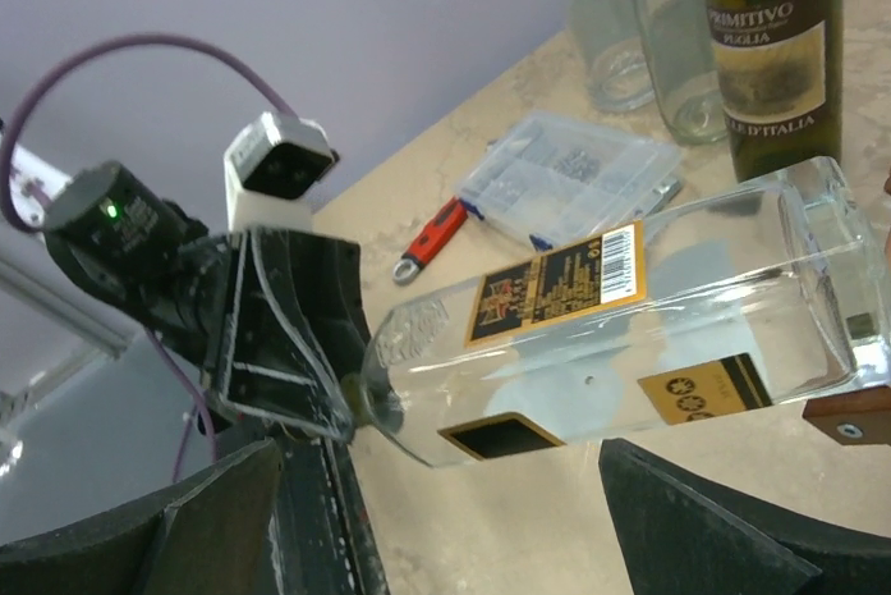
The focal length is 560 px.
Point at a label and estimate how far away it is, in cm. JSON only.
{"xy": [715, 389], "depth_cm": 19.0}
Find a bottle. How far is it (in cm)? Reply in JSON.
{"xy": [775, 35], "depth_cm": 33.4}
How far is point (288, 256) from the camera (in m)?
0.30
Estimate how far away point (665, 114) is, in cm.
52.0
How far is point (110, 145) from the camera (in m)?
0.70
